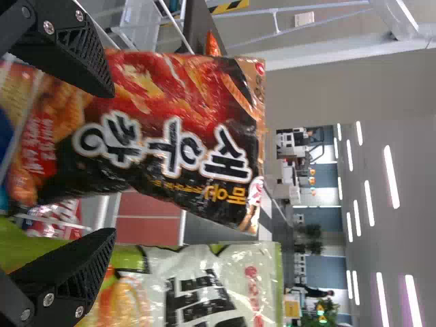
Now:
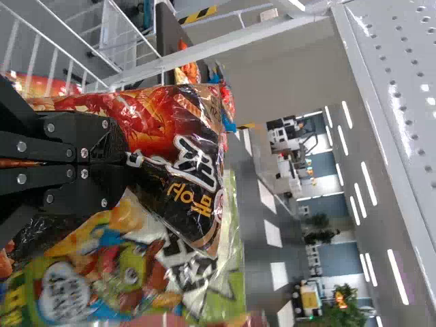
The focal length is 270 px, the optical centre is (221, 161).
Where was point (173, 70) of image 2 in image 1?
hidden
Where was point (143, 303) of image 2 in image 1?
out of view
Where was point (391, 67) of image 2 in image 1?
out of view
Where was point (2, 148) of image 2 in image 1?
moved
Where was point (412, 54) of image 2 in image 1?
out of view
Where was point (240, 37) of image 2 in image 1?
[313, 53]
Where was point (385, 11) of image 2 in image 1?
out of view
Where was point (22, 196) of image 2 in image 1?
on the gripper
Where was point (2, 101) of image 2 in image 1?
moved
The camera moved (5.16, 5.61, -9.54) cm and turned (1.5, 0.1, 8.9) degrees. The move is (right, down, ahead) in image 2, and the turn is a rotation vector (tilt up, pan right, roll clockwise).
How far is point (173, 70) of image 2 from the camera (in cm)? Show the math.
In image 1: hidden, so can't triangulate
Depth ≈ 111.8 cm
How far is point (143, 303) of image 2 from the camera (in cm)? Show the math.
In image 1: out of view, so can't triangulate
Depth ≈ 23.2 cm
